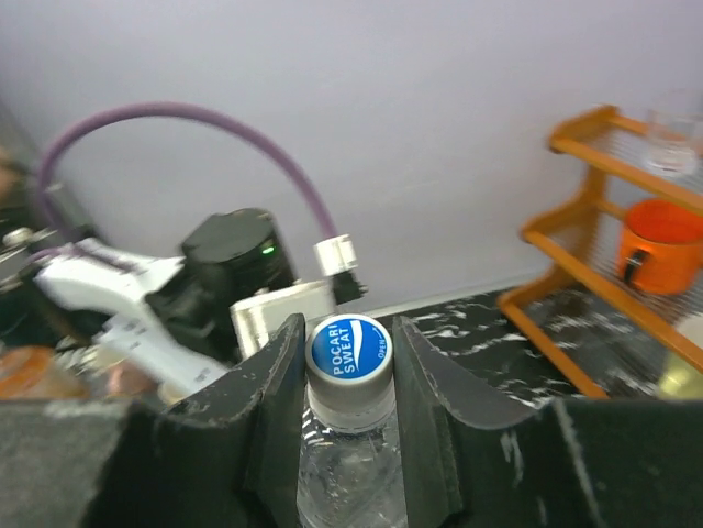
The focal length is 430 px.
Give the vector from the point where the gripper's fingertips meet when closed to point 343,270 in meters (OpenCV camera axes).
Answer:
(-0.005, -0.019, 0.069)

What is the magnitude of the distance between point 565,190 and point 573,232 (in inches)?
4.19

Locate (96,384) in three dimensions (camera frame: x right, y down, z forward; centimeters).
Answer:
(-49.3, 22.0, 80.9)

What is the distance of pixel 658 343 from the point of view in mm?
629

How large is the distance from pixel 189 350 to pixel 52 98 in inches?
18.37

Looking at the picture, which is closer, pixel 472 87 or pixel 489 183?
pixel 472 87

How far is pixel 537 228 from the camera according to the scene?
0.639 metres

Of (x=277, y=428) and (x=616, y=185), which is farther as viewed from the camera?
(x=616, y=185)

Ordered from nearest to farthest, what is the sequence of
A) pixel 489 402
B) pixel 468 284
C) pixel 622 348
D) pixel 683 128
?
pixel 489 402 < pixel 683 128 < pixel 622 348 < pixel 468 284

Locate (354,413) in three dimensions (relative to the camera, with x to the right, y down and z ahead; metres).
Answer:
(-0.001, 0.045, 0.134)

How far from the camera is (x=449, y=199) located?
2.393ft

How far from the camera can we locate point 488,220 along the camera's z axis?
0.761 metres

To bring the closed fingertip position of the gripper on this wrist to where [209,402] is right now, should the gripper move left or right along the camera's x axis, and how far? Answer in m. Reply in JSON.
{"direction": "left", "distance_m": 0.024}

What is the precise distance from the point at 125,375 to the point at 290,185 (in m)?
0.420

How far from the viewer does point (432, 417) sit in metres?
0.081

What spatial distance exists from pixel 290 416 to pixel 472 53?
23.93 inches

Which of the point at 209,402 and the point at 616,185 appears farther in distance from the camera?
the point at 616,185

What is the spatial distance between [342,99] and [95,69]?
332mm

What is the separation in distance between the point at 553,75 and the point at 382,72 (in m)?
0.246

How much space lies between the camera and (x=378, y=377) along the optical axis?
0.128 metres

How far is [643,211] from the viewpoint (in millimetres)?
505

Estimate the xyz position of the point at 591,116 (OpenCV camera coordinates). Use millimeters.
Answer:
(310, -200, 560)

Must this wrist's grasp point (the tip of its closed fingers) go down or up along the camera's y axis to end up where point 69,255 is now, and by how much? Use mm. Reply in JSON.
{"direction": "up", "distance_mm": 33}

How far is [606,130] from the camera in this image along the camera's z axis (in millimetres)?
561

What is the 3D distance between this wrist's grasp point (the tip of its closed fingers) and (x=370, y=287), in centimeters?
69.2

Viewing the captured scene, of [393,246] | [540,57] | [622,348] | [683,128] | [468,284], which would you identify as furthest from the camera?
[468,284]

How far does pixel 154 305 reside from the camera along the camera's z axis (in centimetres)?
36.2
